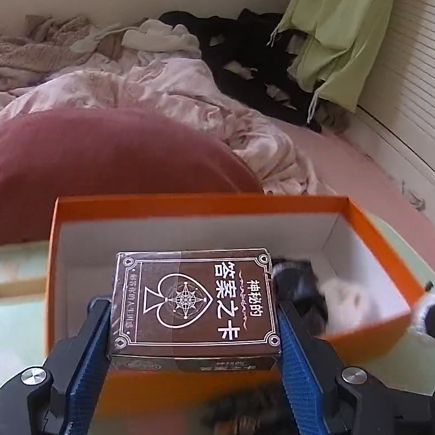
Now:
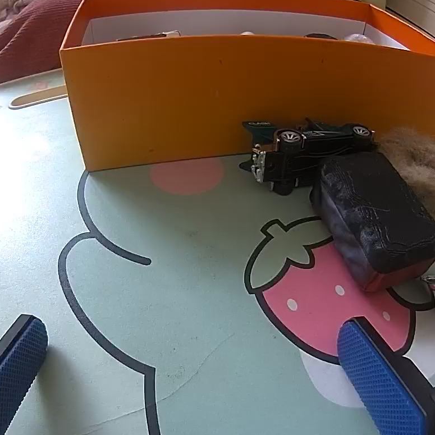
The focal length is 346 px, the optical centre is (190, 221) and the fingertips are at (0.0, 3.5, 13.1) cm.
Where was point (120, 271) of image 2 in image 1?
out of view
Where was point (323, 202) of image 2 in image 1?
out of view
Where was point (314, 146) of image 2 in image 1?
[265, 428]
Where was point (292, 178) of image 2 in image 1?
out of view
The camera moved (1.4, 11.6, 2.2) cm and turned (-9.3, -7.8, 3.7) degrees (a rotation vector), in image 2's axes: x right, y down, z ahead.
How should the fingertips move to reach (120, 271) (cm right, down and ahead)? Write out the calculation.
Match in image 1: out of view, so can't triangulate
Depth ~ 13.2 cm
Right of the camera = (x - centre x) * depth / focal length = (120 - 190) * 13.2 / 346 = -2.7 cm
Down from the camera = (y - centre y) * depth / focal length = (271 - 221) * 13.2 / 346 = 1.9 cm
Offset = (right, down, depth) - fingertips = (-2.7, 1.9, 13.2) - (0.0, 3.5, 13.1) = (-2.7, -1.6, 0.1) cm
If I closed now, would that point be between the fingertips? maybe
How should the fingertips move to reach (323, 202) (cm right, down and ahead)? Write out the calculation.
Match in image 1: out of view, so can't triangulate
Depth ~ 13.9 cm
Right of the camera ~ 5.6 cm
Down from the camera ~ -0.8 cm
Offset = (right, down, depth) - fingertips = (5.6, -0.8, 13.9) - (0.0, 3.5, 13.1) = (5.6, -4.3, 0.8) cm
If I closed now, would that point be between the fingertips? no
